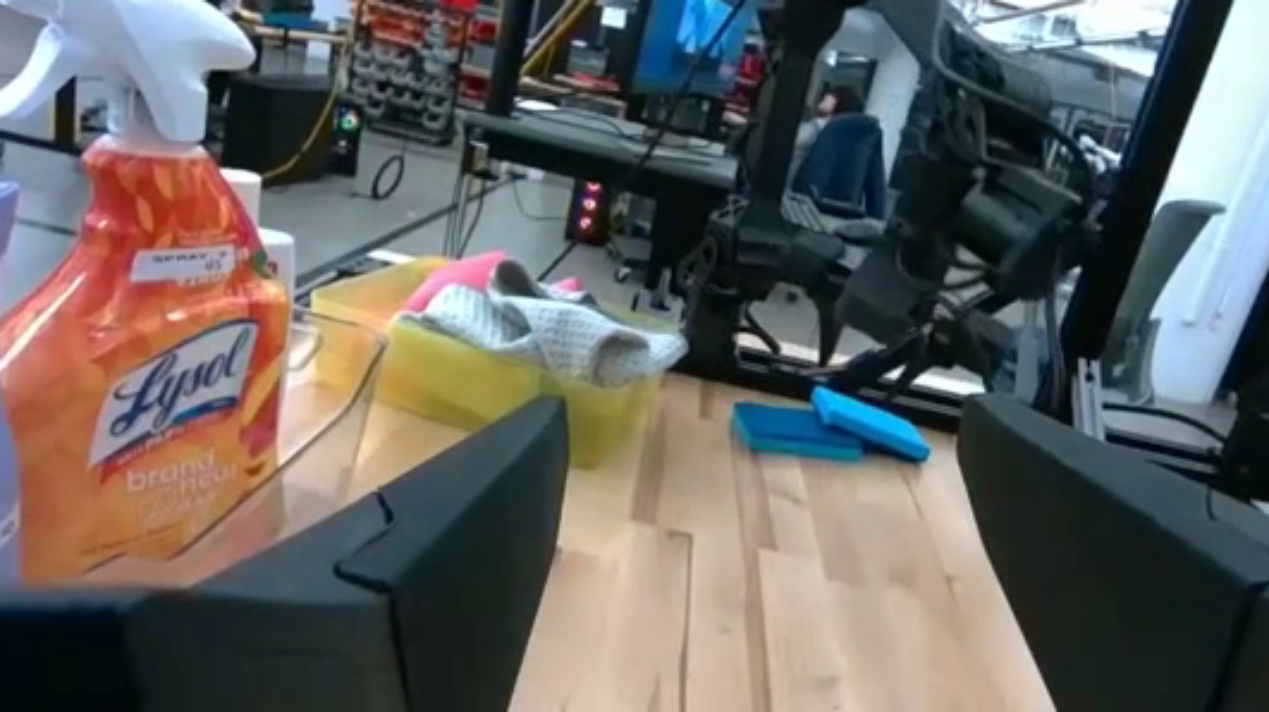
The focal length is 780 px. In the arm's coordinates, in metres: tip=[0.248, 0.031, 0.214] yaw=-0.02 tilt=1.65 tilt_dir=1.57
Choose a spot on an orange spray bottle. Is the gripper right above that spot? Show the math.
Orange spray bottle: pixel (135, 364)
Spot straight below the gripper: below the picture
Error right in the picture: about -0.215 m
Error up in the picture: about 0.180 m
Picture right, in the arm's axes = (cos(yaw), sin(yaw)) = (cos(-0.02), sin(-0.02)) = (1.000, -0.020)
Picture up, in the arm's axes = (-sin(yaw), cos(yaw)) = (0.020, 1.000)
Move = error right * picture right + error up * picture up = -0.215 * (1.000, -0.020) + 0.180 * (0.020, 1.000) = (-0.211, 0.184) m
New position = tip + move = (0.248, 0.031) + (-0.211, 0.184) = (0.037, 0.215) m
Length of the move = sqrt((-0.211)^2 + 0.184^2) = 0.280 m
Lined up (within 0.02 m)? 0.280 >= 0.02, so no
